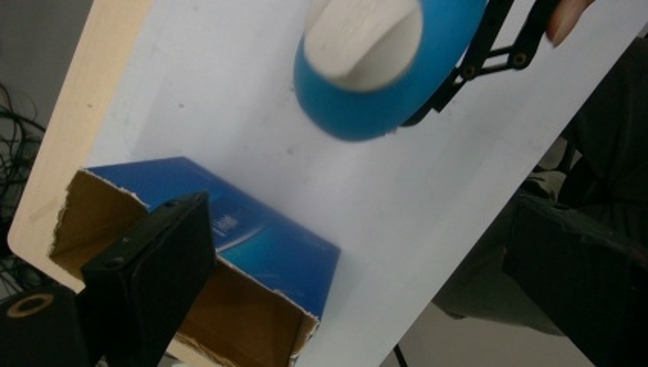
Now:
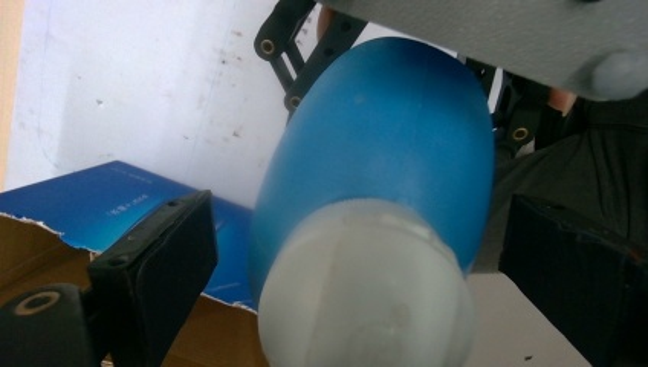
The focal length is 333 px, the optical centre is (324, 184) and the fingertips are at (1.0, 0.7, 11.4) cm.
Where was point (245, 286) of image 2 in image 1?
[284, 280]
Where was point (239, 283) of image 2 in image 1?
[278, 276]
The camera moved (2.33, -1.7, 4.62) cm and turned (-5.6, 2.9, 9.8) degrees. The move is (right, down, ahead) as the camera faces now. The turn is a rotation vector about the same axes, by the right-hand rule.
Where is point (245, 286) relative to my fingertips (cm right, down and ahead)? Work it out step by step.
Match in image 1: (284, 280)
Lens distortion: small
Without the rotation = (284, 280) rotated by (5.6, -2.9, -9.8) degrees = (282, 253)
Shift in x = 282 - 245 = 37 px
Pixels from centre = 282 - 324 = -42 px
Depth = (focal length * move right - pixels from centre * move ahead) / shift = (333 * 2.33 - (-42) * 4.62) / 37 = (775.89 - (-194.04)) / 37 = 969.93 / 37 = 26.2 cm
Right of the camera = (x - centre x) * depth / focal length = (245 - 324) * 26.2 / 333 = -6.2 cm
Down from the camera = (y - centre y) * depth / focal length = (286 - 184) * 26.2 / 333 = 8.0 cm
From the fingertips = (right, down, depth) - fingertips = (-6.2, 8.0, 26.2) - (1.0, 0.7, 11.4) = (-7.2, 7.3, 14.8) cm
Between the fingers? no
